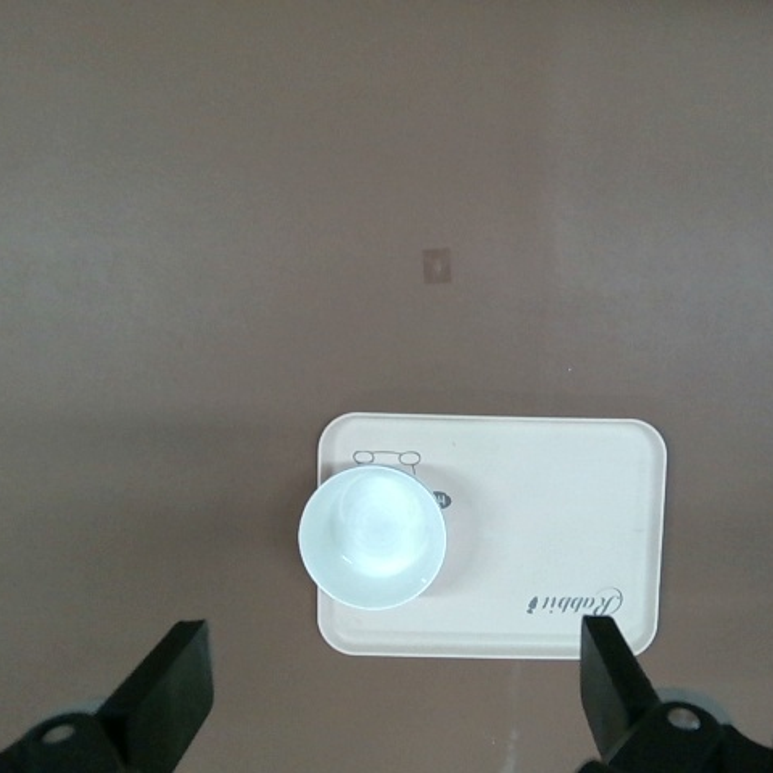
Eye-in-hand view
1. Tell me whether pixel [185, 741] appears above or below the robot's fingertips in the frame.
Below.
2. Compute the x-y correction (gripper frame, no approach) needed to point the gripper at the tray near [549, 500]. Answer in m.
0.109 m to the right, 0.067 m down.
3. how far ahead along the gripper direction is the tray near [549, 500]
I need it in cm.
39.0 cm.
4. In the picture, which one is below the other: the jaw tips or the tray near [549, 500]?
The jaw tips.
